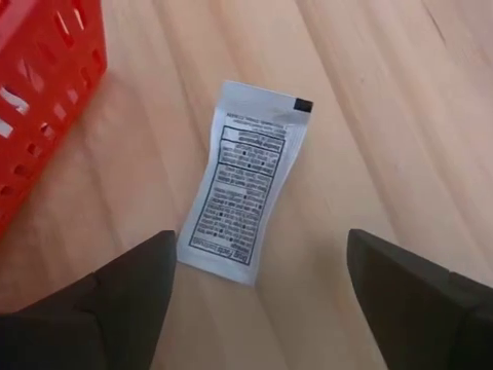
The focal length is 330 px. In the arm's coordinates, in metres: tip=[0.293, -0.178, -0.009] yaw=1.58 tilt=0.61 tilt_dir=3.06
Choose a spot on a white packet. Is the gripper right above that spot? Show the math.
White packet: pixel (243, 185)
Going straight down, the gripper lands at: (263, 244)
Error right in the picture ≈ -0.007 m
Error up in the picture ≈ 0.020 m
Picture right, in the arm's axes = (cos(yaw), sin(yaw)) = (cos(1.58), sin(1.58)) = (-0.009, 1.000)
Picture up, in the arm's axes = (-sin(yaw), cos(yaw)) = (-1.000, -0.009)
Move = error right × picture right + error up × picture up = -0.007 × (-0.009, 1.000) + 0.020 × (-1.000, -0.009) = (-0.020, -0.007) m
Target = tip + move = (0.293, -0.178) + (-0.020, -0.007) = (0.273, -0.185) m
Distance to move = √((-0.020)² + (-0.007)²) = 0.021 m
Lined up (within 0.02 m)? 0.021 ≥ 0.02, so no
